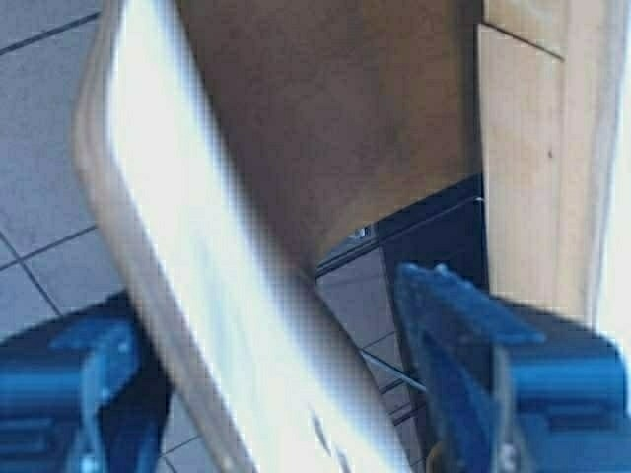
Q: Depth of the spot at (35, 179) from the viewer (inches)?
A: Roughly 34.2 inches.
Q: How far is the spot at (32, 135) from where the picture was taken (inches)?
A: Roughly 32.9 inches.
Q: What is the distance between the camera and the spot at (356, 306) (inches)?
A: Roughly 48.9 inches.
